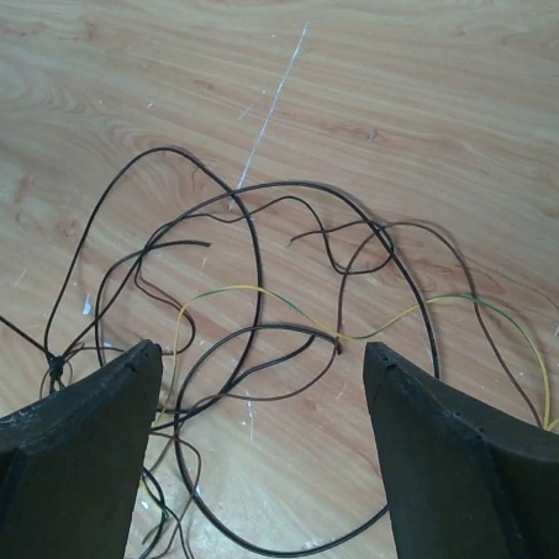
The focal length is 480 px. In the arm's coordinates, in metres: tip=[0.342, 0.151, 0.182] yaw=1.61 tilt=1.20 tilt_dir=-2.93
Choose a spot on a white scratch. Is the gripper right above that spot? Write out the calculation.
White scratch: pixel (296, 52)
Going straight down, the gripper lands at: (361, 396)
Offset right in the image ≈ -0.035 m
Offset up in the image ≈ 0.272 m
Image right, in the arm's axes = (cos(yaw), sin(yaw)) = (cos(1.61), sin(1.61)) = (-0.039, 0.999)
Image up, in the arm's axes = (-sin(yaw), cos(yaw)) = (-0.999, -0.039)
Move = offset right × image right + offset up × image up = -0.035 × (-0.039, 0.999) + 0.272 × (-0.999, -0.039) = (-0.270, -0.046) m
Goal = tip + move = (0.342, 0.151) + (-0.270, -0.046) = (0.072, 0.105) m
Length of the move = √((-0.270)² + (-0.046)²) = 0.274 m
Lined up (within 0.02 m)? 0.274 ≥ 0.02, so no
